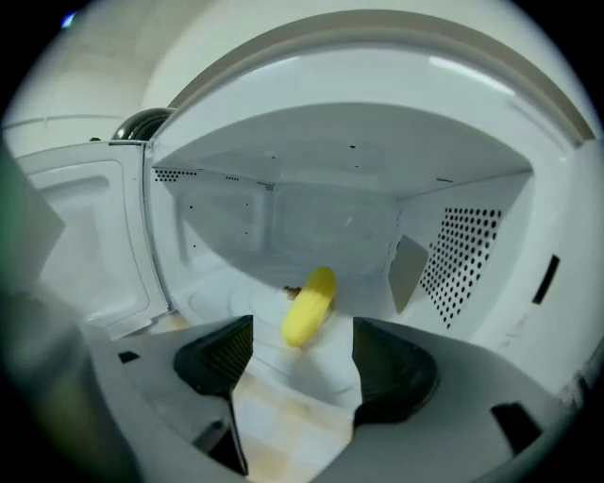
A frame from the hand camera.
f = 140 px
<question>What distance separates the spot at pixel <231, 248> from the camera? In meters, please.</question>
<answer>0.273 m</answer>
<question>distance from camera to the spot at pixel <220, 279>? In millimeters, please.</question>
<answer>232 mm</answer>
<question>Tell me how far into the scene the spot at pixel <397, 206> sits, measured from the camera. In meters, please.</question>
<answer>0.240 m</answer>
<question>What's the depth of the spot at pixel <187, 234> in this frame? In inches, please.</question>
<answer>7.0 in</answer>
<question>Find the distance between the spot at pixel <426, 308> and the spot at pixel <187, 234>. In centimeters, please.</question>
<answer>28.5 cm</answer>
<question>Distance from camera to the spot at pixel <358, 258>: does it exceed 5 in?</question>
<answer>Yes</answer>
